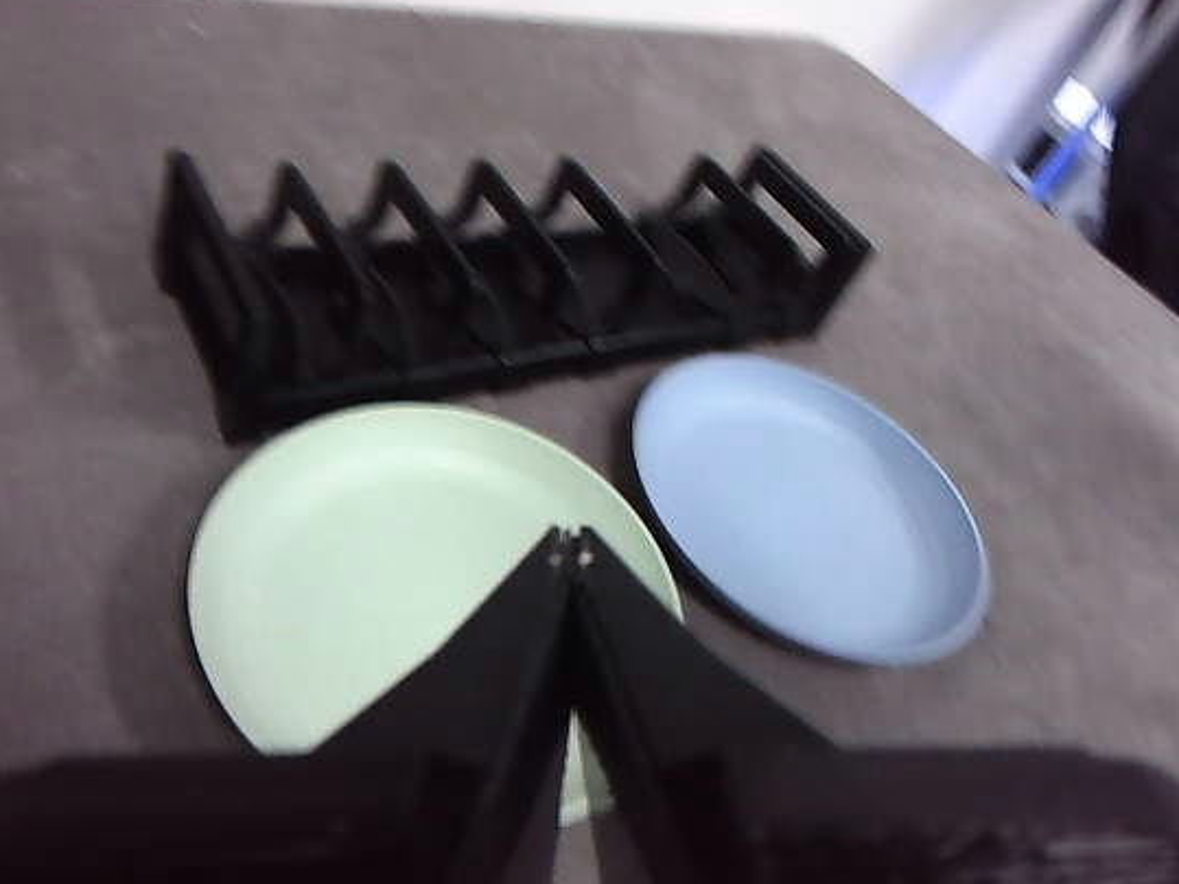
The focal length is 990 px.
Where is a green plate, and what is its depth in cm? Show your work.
Pixel: (418, 580)
Edges: (190, 628), (604, 479)
Span in the image = sqrt((604 - 190)^2 + (628 - 479)^2) = 440 px
Real span: about 19.3 cm
Distance from the camera = focal length * real span / span in the image = 990 * 19.3 / 440 = 43.4 cm
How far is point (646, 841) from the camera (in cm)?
8.0
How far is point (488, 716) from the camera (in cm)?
8.4
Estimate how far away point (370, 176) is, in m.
0.63
